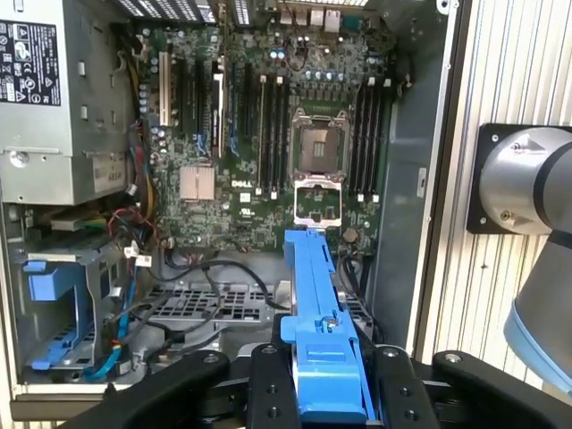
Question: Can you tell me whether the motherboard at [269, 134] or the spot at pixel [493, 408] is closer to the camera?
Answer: the spot at pixel [493, 408]

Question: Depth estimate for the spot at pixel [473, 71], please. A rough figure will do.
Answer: 0.49m

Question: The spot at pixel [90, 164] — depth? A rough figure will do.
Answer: 0.35m

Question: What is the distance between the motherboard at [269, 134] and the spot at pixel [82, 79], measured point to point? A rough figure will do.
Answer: 0.22m

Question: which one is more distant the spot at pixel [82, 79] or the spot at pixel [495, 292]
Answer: the spot at pixel [495, 292]

